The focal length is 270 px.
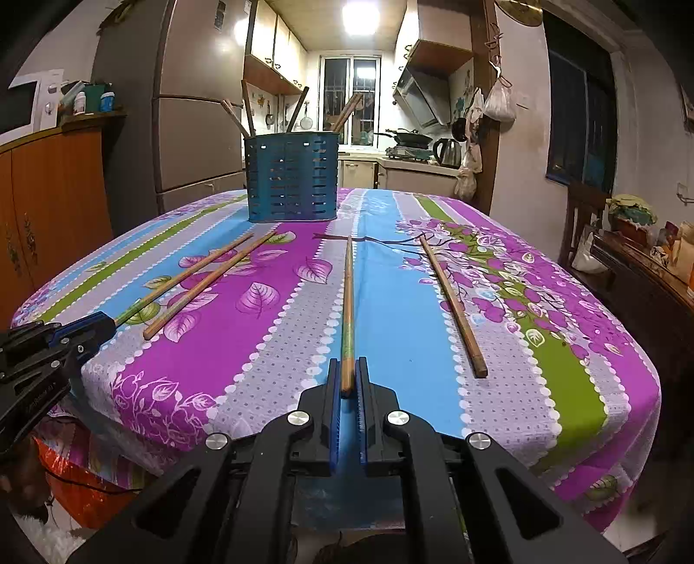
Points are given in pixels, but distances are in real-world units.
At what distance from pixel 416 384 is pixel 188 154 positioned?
3.457 ft

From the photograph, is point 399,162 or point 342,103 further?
point 342,103

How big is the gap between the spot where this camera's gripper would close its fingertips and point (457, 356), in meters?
0.068

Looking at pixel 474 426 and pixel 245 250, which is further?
pixel 245 250

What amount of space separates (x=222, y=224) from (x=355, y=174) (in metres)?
2.684

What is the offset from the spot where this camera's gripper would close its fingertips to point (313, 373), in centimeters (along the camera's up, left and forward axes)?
(-0.4, 1.8, 0.6)

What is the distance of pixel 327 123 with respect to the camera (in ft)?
9.818

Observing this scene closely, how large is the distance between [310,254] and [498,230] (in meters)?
0.357

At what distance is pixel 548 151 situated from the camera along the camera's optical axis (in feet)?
3.368

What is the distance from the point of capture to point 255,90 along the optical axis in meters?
2.128

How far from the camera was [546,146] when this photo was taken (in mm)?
1012

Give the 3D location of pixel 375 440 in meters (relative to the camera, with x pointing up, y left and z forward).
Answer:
(-0.044, -0.009, 0.073)

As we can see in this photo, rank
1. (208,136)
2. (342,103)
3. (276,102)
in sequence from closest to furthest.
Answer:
(208,136), (276,102), (342,103)

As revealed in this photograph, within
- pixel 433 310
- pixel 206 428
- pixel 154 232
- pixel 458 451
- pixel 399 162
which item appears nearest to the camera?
pixel 458 451

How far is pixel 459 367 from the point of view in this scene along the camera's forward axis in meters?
0.138

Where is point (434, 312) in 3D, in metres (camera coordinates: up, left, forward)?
(-0.012, -0.065, 0.188)

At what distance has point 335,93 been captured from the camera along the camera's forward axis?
9.017 ft

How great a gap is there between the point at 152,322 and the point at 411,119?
3403mm

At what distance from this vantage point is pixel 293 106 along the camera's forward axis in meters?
2.729

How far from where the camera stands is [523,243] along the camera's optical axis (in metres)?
0.367

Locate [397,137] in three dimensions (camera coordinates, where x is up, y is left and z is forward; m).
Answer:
(1.323, -0.435, 1.927)

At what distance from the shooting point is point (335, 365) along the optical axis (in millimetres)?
121

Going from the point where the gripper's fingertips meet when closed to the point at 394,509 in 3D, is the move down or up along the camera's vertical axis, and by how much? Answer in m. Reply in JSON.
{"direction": "down", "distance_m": 0.057}

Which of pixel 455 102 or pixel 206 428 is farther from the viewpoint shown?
pixel 455 102

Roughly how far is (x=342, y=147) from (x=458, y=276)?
3.412 m

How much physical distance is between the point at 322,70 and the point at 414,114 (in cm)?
144.9

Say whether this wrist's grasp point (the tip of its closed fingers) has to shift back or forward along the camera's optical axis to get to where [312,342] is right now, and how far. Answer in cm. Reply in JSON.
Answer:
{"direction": "forward", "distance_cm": 2.8}
